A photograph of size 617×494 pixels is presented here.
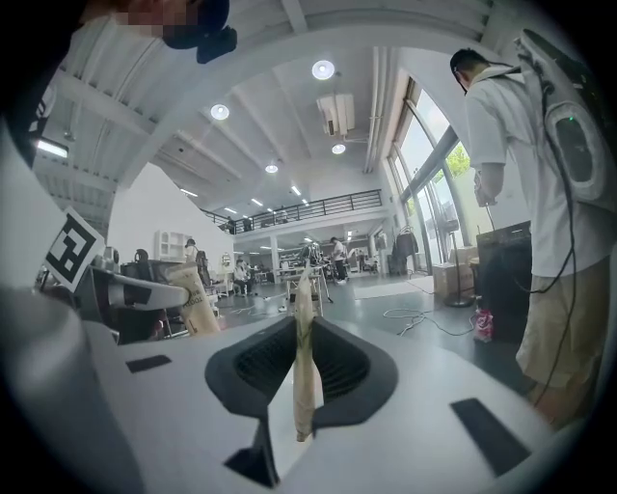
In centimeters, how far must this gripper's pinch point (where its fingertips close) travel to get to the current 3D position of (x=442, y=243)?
402.1

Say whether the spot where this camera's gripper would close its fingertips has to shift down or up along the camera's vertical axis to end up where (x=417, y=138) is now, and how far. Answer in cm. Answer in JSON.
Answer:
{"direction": "up", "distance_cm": 264.9}

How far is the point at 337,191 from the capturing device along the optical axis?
237.80 inches

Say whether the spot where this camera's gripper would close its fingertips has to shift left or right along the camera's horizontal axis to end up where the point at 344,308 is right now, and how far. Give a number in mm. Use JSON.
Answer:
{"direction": "right", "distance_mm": 622}

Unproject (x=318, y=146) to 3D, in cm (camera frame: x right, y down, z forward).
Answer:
(48.5, -422.5, 547.4)

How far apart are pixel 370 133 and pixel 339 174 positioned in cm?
239.8

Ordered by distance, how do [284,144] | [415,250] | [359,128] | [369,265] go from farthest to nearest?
[369,265] → [284,144] → [359,128] → [415,250]

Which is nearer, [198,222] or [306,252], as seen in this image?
[306,252]

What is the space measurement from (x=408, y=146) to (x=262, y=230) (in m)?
6.445

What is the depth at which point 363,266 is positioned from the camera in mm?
6448

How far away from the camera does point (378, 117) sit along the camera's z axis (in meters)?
3.076

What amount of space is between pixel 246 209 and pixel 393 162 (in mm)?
7686

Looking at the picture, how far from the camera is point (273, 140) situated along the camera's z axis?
4.927 m

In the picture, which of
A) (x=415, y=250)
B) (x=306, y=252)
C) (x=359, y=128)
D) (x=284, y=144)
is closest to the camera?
(x=306, y=252)

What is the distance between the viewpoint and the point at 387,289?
9.491ft

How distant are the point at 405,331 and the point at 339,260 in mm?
3514

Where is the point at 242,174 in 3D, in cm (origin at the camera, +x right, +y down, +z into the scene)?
(-329.0, -365.0, 664.0)

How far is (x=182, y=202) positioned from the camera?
3.311 meters

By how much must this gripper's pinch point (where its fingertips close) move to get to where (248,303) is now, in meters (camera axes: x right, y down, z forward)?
(-1.389, 1.312, 3.086)

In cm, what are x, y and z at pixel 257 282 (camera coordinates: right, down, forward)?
(-235.9, 174.2, 668.3)

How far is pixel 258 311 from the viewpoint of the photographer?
8.432ft

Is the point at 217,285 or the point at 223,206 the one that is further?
the point at 223,206

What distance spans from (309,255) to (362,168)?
17.790ft

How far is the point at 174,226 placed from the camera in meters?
3.012

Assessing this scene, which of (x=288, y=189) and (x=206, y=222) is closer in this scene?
(x=206, y=222)

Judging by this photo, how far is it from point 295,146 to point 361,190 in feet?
11.062

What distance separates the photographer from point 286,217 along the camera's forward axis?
269.51 inches
